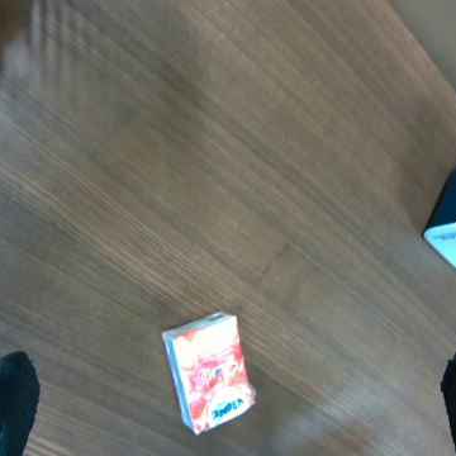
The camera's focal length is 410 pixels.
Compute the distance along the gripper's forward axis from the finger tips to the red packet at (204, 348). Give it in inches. 6 in
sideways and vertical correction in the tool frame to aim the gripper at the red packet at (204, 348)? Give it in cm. left 3 cm, down 13 cm
